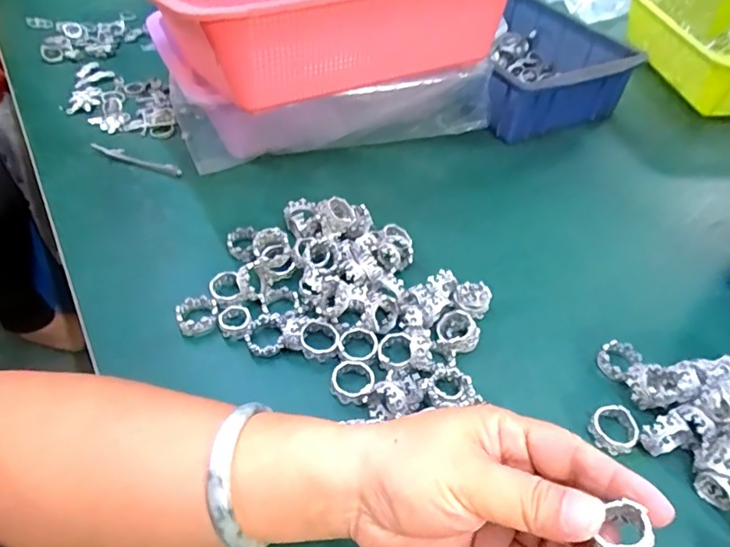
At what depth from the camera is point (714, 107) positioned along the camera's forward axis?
0.587 m

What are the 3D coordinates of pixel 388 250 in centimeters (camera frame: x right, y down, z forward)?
(1.8, -1.8, 40.2)

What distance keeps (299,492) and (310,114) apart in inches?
13.56

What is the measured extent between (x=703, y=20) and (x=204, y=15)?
72.5 cm

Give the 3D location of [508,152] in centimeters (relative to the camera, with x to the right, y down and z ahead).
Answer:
(14.9, -12.6, 53.9)

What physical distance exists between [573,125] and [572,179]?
0.304 feet

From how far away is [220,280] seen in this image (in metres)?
0.387

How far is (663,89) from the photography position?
64.3 cm

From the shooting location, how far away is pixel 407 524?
20.9 cm

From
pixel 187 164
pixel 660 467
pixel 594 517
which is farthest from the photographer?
pixel 187 164

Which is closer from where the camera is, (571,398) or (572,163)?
(571,398)

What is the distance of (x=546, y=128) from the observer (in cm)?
55.4

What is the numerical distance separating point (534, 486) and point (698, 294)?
296 mm

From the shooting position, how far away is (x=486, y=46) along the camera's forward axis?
469 mm

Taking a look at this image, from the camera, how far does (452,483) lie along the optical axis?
204mm

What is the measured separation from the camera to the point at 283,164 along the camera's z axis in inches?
19.79

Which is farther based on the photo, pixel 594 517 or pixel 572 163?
pixel 572 163

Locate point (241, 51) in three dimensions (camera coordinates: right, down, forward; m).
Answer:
(-0.088, -0.159, 0.370)

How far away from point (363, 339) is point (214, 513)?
16.4 centimetres

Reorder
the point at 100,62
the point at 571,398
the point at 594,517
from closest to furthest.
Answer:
1. the point at 594,517
2. the point at 571,398
3. the point at 100,62

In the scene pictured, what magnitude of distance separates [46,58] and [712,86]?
2.485ft

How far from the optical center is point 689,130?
0.589m
